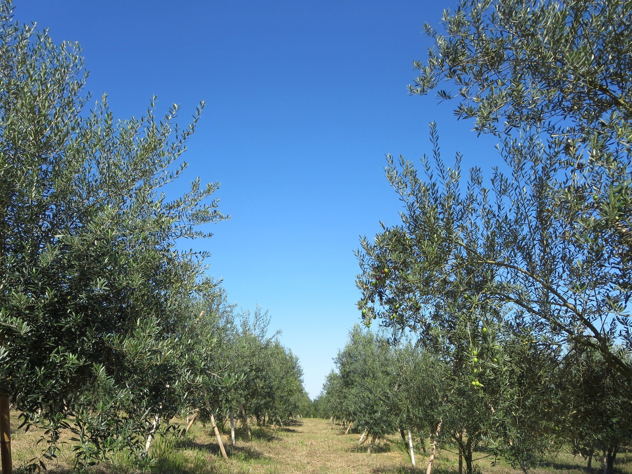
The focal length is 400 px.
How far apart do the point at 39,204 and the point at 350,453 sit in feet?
95.6

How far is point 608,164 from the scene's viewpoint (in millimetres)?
4441

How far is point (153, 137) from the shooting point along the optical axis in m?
7.32

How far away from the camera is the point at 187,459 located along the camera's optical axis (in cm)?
1775

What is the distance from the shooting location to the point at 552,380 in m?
5.73

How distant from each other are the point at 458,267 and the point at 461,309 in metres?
0.99

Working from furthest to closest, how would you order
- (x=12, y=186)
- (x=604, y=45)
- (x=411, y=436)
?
(x=411, y=436)
(x=12, y=186)
(x=604, y=45)

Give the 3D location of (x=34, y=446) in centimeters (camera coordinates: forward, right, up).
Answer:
(1582, -1114, -828)

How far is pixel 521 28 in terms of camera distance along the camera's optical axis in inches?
215

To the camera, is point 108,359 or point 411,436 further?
point 411,436

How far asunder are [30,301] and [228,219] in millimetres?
3805

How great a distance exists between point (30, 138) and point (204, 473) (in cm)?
1541

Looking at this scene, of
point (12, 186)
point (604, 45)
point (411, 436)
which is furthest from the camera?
point (411, 436)

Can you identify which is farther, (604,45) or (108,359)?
(108,359)

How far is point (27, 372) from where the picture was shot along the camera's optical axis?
5289 mm

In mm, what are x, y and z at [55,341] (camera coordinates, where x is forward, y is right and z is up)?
(5715, -3729, -1494)

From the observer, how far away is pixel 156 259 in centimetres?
665

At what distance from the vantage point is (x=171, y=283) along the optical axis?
7.33 m

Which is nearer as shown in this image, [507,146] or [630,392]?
[630,392]

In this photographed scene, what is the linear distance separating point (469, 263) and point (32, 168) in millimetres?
6468

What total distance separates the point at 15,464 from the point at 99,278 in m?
11.4

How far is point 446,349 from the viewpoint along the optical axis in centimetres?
649

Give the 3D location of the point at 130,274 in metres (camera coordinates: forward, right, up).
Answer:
(6.21, -2.87, -0.57)
